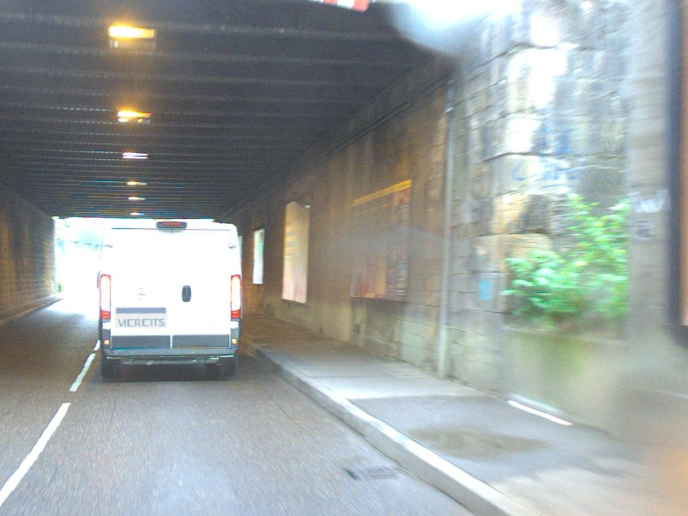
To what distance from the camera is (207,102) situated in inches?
629

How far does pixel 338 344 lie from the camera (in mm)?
17315

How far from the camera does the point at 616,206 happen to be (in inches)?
401

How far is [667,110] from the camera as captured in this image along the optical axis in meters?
7.19

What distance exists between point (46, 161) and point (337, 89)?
1198cm

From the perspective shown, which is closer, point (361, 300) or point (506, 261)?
point (506, 261)

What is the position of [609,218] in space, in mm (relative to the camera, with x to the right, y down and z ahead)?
(3070, -427, 10128)

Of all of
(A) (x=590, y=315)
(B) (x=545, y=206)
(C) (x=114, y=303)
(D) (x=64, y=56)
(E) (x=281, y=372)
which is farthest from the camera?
(E) (x=281, y=372)

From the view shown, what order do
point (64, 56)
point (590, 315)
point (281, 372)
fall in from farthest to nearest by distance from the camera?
point (281, 372)
point (64, 56)
point (590, 315)

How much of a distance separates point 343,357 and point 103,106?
695cm

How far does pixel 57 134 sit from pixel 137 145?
236 centimetres

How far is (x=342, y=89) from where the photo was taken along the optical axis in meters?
15.2

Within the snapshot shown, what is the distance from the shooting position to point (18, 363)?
51.0 ft

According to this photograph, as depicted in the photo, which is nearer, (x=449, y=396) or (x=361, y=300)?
(x=449, y=396)

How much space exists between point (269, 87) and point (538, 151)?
6.20 metres

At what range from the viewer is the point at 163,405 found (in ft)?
33.9

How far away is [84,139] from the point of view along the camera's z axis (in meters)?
21.2

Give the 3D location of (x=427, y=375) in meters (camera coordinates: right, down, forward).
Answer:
(1.18, 1.59, 12.30)

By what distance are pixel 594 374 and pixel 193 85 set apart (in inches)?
353

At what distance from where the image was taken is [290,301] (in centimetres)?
2350

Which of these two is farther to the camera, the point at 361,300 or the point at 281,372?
the point at 361,300

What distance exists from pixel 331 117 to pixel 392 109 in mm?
3714

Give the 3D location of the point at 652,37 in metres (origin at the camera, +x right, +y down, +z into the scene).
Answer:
(2.56, -1.75, 7.30)
